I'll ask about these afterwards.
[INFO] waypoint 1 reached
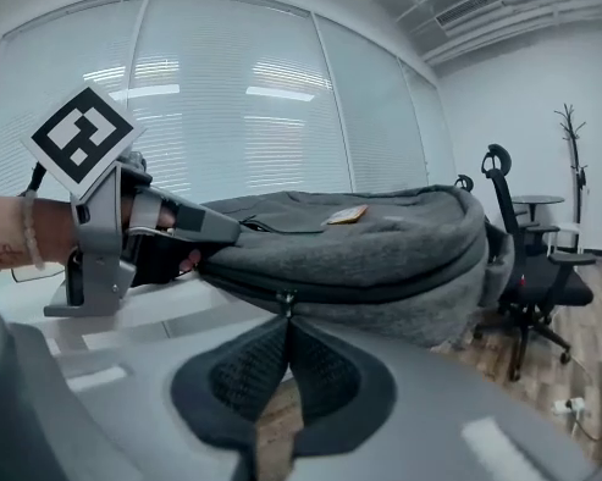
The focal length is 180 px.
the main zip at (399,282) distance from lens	8.6cm
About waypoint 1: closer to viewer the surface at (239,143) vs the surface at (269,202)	the surface at (269,202)
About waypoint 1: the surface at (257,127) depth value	74.0cm
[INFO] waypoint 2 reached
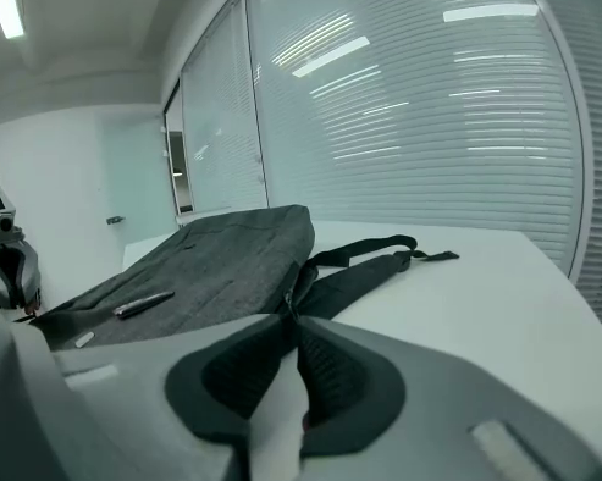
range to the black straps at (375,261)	24.0cm
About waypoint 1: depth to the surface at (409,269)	8.2cm
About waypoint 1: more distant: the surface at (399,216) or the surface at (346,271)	the surface at (399,216)
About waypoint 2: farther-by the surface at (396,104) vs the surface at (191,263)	15.3cm
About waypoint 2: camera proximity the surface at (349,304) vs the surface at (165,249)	the surface at (349,304)
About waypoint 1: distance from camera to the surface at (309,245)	10.8cm
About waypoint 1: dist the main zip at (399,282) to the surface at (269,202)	33.5cm
